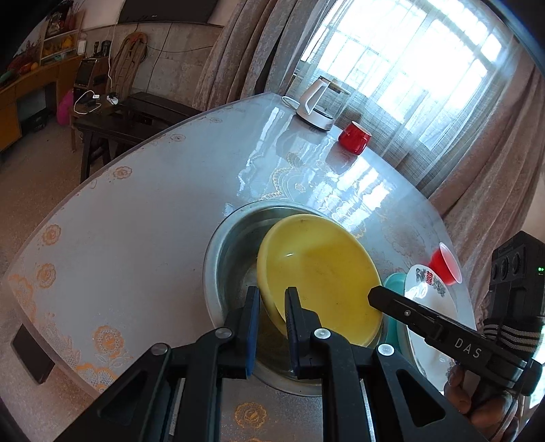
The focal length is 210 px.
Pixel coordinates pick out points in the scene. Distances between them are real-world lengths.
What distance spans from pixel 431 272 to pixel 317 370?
32.3cm

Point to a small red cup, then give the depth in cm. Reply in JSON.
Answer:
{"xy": [442, 264], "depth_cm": 34.4}

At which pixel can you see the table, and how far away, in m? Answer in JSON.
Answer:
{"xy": [129, 244], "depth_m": 0.165}

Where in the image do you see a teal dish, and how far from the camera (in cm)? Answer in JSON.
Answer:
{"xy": [395, 282], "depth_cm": 28.0}

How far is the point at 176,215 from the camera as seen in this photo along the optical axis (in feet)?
0.680

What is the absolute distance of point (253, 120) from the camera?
0.438m

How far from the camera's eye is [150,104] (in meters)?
0.976

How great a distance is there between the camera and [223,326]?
0.276 feet

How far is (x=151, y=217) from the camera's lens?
0.192 metres

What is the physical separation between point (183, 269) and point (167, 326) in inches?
2.18

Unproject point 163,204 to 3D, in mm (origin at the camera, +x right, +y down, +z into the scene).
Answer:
(-119, -37, 207)

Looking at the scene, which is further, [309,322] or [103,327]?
[103,327]

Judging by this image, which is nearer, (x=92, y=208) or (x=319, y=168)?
(x=92, y=208)

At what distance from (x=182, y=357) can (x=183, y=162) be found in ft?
0.860

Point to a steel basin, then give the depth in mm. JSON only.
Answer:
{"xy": [231, 244], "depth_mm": 159}

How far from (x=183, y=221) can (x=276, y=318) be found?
14.6 cm

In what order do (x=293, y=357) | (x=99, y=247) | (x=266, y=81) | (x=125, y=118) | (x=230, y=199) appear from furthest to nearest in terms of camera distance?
(x=125, y=118)
(x=266, y=81)
(x=230, y=199)
(x=99, y=247)
(x=293, y=357)

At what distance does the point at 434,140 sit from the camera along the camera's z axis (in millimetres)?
822

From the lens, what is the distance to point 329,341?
70mm

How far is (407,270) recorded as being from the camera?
33.9 cm

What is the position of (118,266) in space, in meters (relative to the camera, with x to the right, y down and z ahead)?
(-0.136, 0.025, 0.149)
